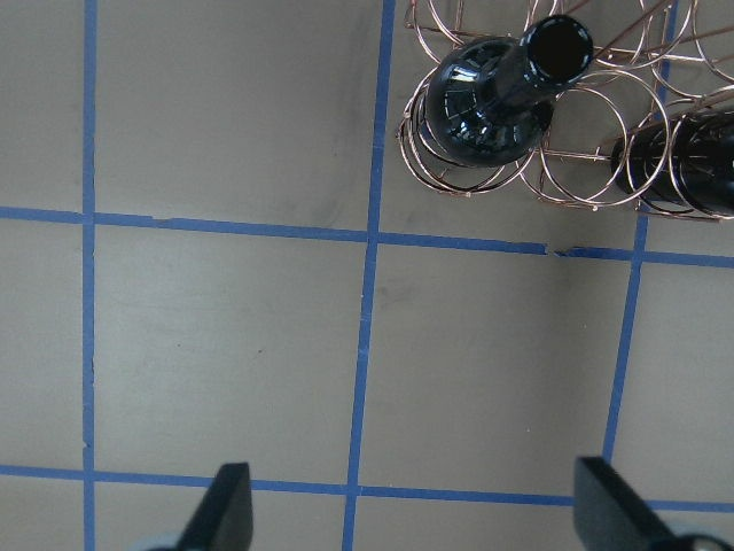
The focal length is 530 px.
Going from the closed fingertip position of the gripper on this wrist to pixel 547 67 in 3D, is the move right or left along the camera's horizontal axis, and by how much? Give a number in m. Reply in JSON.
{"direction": "right", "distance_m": 0.056}

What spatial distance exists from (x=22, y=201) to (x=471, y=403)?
0.43m

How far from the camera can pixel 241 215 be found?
1.501 ft

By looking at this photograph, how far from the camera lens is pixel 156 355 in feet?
1.56

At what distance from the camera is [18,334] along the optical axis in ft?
1.54

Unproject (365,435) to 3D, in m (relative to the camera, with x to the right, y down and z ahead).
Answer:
(-0.008, 0.151, 0.491)

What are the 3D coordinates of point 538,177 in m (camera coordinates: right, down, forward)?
(0.142, -0.082, 0.458)

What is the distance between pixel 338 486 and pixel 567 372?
0.24m

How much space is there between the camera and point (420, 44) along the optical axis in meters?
0.44

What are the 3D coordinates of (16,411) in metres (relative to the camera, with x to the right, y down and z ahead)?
(-0.326, 0.127, 0.480)

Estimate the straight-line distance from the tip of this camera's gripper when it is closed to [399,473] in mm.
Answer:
362

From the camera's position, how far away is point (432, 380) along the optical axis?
1.590 ft

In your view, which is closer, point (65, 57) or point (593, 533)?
point (593, 533)

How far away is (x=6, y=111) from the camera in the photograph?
440mm

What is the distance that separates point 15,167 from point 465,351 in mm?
420

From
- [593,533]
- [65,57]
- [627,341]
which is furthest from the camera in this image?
[627,341]

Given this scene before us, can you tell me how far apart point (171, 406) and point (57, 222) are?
19.0cm

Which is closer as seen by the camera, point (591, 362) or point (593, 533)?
point (593, 533)

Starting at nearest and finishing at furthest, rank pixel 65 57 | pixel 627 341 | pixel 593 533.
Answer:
pixel 593 533
pixel 65 57
pixel 627 341

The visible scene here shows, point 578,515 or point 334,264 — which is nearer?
point 578,515

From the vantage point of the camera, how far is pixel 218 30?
0.43 m

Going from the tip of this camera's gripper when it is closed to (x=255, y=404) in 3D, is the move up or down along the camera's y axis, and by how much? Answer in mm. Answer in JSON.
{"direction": "down", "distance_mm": 61}

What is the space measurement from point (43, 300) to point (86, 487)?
0.18m

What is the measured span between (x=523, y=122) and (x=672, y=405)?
14.14 inches

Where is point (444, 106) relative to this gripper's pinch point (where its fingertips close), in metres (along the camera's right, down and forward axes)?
(0.028, -0.151, 0.131)

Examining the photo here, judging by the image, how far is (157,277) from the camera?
464mm

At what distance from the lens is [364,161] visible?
0.45 meters
